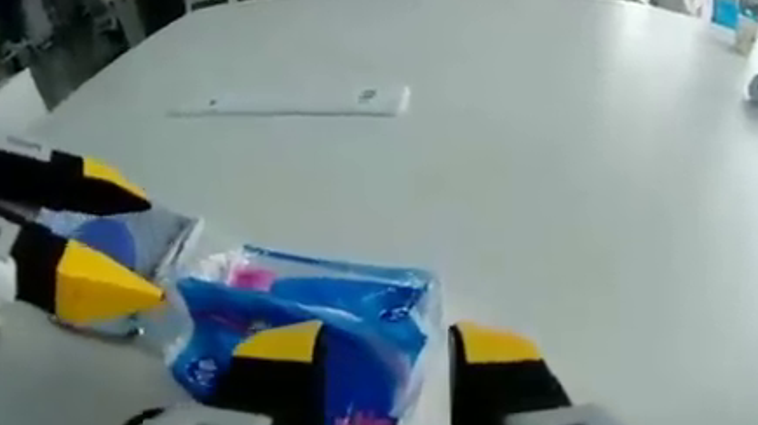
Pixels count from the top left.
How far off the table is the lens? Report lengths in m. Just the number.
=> 0.188
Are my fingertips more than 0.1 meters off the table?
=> no
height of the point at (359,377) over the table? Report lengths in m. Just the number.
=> 0.018
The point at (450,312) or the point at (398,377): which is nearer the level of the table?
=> point at (450,312)
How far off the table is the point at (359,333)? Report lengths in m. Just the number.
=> 0.028
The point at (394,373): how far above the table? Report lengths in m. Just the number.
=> 0.023
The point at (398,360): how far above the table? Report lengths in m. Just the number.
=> 0.027
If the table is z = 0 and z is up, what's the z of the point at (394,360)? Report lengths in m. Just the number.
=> 0.027
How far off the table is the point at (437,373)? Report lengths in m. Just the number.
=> 0.000
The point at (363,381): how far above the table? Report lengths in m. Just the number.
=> 0.018
